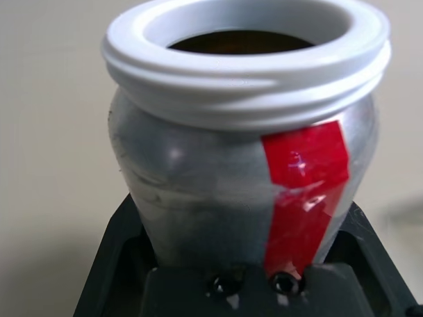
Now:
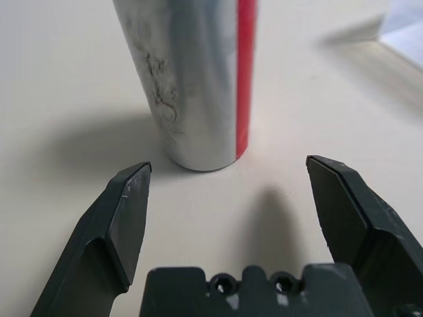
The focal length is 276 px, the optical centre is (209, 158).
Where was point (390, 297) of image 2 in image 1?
on the gripper
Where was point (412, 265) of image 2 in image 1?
on the gripper
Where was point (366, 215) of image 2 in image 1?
on the gripper
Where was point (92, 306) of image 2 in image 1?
on the gripper
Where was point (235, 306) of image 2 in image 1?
on the gripper
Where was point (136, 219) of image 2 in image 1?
on the gripper
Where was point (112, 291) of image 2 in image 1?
on the gripper
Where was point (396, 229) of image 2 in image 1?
on the gripper
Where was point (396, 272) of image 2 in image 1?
on the gripper
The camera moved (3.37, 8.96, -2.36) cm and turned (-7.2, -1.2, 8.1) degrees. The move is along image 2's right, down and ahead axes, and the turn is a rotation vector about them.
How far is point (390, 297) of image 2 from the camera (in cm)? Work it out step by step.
Match in image 1: it moves with the camera, so can't triangulate
Depth: about 7.2 cm
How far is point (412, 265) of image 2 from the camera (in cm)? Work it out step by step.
Match in image 1: it moves with the camera, so can't triangulate
Depth: about 6.6 cm
